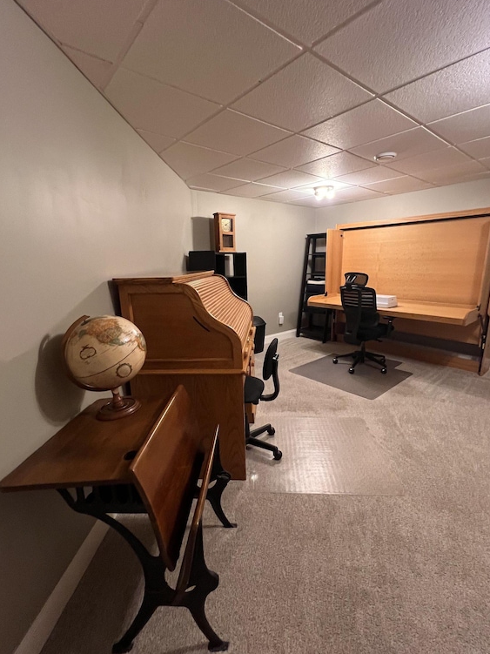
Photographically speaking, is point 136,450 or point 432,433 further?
point 432,433

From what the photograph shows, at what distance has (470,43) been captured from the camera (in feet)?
3.88

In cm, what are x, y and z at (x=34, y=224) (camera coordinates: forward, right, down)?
(106, -77, -38)

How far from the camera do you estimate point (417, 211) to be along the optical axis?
3830 mm

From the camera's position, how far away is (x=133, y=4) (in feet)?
3.40

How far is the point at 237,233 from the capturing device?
4.22m

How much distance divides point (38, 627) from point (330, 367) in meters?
3.37

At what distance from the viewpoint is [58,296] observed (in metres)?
1.20

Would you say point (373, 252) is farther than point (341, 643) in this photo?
Yes

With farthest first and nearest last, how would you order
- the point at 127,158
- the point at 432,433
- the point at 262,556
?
1. the point at 432,433
2. the point at 127,158
3. the point at 262,556

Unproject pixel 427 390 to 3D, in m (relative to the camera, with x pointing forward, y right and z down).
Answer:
(3.00, 2.04, 0.71)

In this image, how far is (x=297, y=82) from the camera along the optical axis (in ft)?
4.83

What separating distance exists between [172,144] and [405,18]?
68.0 inches

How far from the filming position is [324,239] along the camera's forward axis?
4976 mm

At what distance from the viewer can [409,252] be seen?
3853 mm

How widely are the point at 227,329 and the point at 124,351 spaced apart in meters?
0.59

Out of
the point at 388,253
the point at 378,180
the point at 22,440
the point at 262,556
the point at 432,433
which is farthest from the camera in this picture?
the point at 388,253

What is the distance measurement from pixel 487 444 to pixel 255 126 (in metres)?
2.95

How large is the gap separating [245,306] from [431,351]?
9.93 ft

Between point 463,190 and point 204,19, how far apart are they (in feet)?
12.3

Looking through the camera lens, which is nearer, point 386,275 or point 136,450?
point 136,450

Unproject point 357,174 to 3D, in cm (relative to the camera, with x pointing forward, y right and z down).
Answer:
(303, 124, -167)

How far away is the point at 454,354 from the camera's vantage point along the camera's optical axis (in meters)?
3.67
